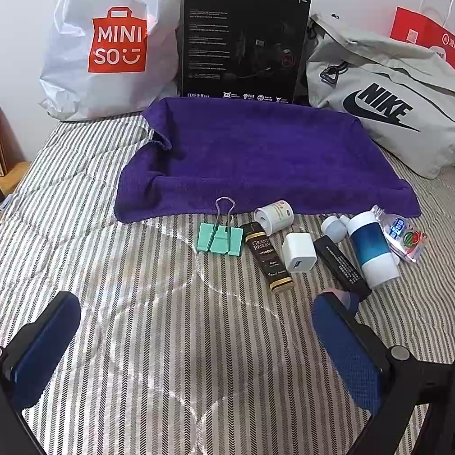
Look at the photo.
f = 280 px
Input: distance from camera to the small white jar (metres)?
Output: Approximately 0.265 m
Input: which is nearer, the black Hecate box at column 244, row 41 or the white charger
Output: The white charger
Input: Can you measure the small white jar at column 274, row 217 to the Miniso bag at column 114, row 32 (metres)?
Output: Approximately 0.328 m
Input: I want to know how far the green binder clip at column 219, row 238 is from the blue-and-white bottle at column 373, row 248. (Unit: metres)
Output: Approximately 0.152 m
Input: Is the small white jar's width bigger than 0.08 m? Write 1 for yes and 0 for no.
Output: 0
